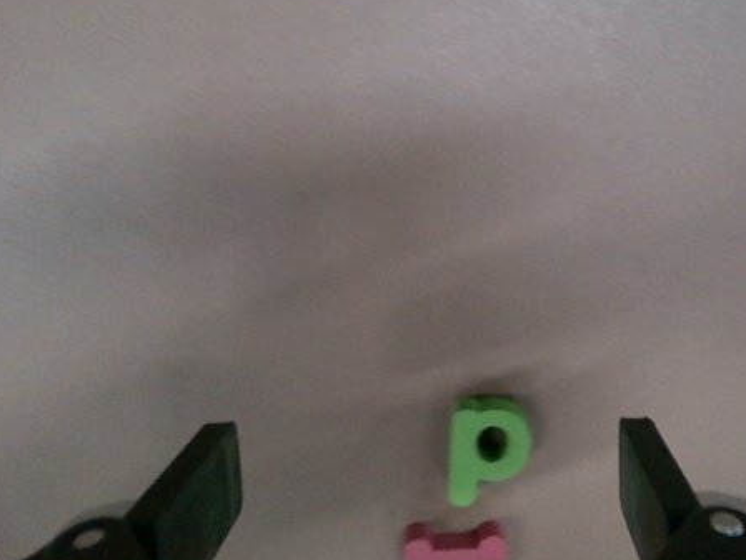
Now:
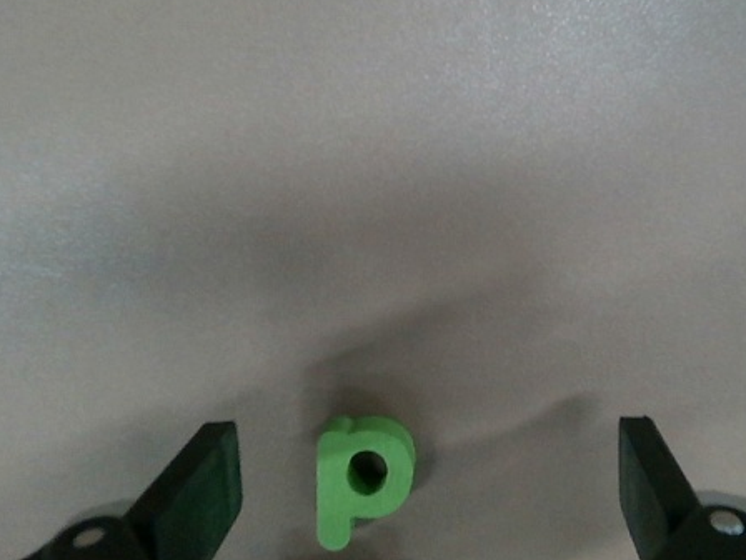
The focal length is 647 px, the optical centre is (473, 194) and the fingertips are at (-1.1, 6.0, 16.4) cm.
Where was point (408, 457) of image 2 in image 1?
[526, 432]
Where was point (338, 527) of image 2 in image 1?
[466, 487]
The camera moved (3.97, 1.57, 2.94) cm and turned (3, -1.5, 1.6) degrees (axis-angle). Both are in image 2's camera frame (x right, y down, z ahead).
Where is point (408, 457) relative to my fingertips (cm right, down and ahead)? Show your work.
Match in image 1: (526, 432)
Lens distortion: small
With the camera's turn undone = (526, 432) rotated by (-3, 1.5, -1.6) degrees = (552, 470)
Shift in x = 552 - 408 = 144 px
Pixels from centre = 552 - 473 = 79 px
Depth = (focal length * move right - pixels from centre * move ahead) / shift = (647 * 3.97 - 79 * 2.94) / 144 = (2568.59 - 232.26) / 144 = 2336.33 / 144 = 16.2 cm
Right of the camera = (x - centre x) * depth / focal length = (408 - 473) * 16.2 / 647 = -1.6 cm
Down from the camera = (y - centre y) * depth / focal length = (457 - 194) * 16.2 / 647 = 6.6 cm
Offset = (right, down, depth) - fingertips = (-1.6, 6.6, 16.2) - (-1.1, 6.0, 16.4) = (-0.5, 0.6, -0.2) cm
Would closing now pinch that exact spot? yes
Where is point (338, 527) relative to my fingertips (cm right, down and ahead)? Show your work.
Match in image 1: (466, 487)
Lens distortion: small
With the camera's turn undone = (466, 487) rotated by (-3, 1.5, -1.6) degrees = (492, 529)
Shift in x = 492 - 338 = 154 px
Pixels from centre = 492 - 473 = 19 px
Depth = (focal length * move right - pixels from centre * move ahead) / shift = (647 * 3.97 - 19 * 2.94) / 154 = (2568.59 - 55.86) / 154 = 2512.73 / 154 = 16.3 cm
Right of the camera = (x - centre x) * depth / focal length = (338 - 473) * 16.3 / 647 = -3.4 cm
Down from the camera = (y - centre y) * depth / focal length = (527 - 194) * 16.3 / 647 = 8.4 cm
Offset = (right, down, depth) - fingertips = (-3.4, 8.4, 16.3) - (-1.1, 6.0, 16.4) = (-2.3, 2.4, -0.1) cm
Would closing now pinch that exact spot? no
